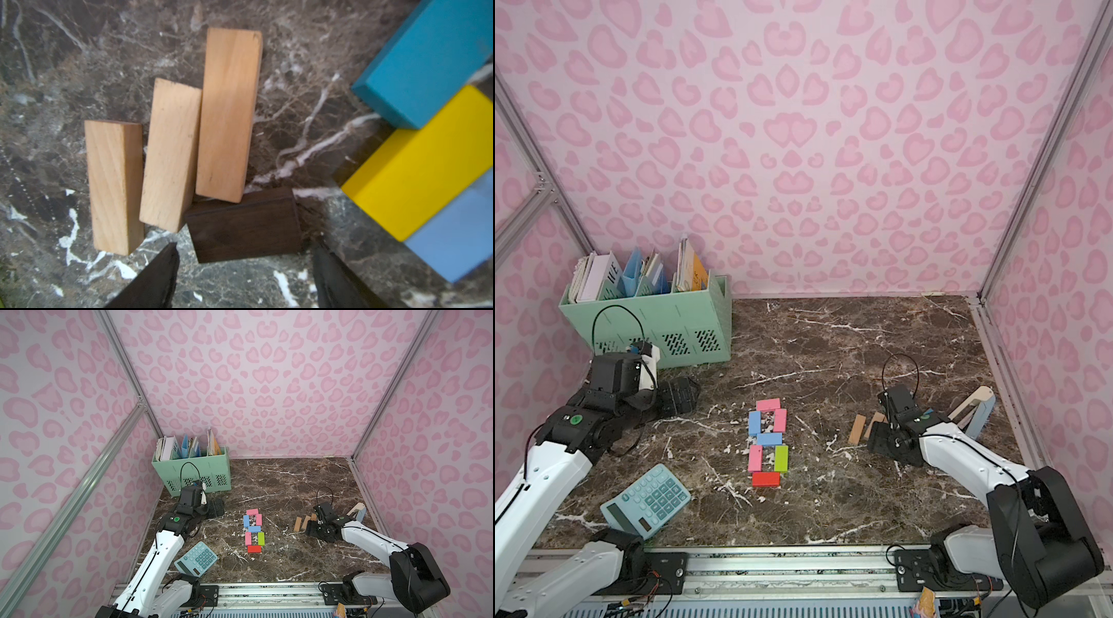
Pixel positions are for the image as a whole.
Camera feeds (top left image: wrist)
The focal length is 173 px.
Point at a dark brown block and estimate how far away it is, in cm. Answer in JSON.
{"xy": [244, 225], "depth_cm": 9.0}
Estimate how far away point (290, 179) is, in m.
0.097
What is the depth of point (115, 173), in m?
0.096
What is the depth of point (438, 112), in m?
0.069
